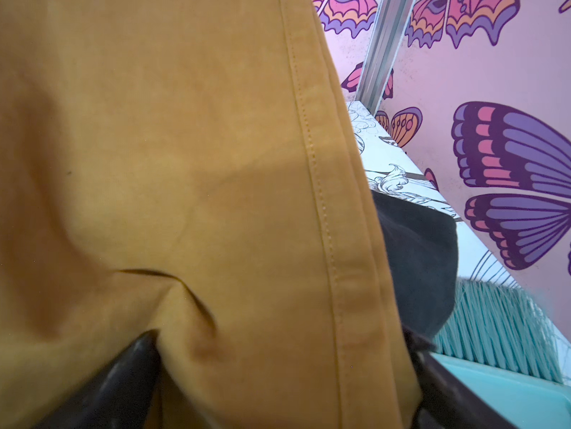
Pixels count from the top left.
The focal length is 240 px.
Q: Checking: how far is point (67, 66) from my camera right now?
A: Looks like 8.3 cm.
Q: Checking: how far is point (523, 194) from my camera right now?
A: Looks like 25.6 cm.
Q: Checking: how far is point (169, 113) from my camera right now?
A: Looks like 8.6 cm.
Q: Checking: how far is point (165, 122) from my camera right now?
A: Looks like 8.6 cm.
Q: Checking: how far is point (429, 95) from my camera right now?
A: Looks like 34.2 cm.
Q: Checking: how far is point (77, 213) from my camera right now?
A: Looks like 8.2 cm.
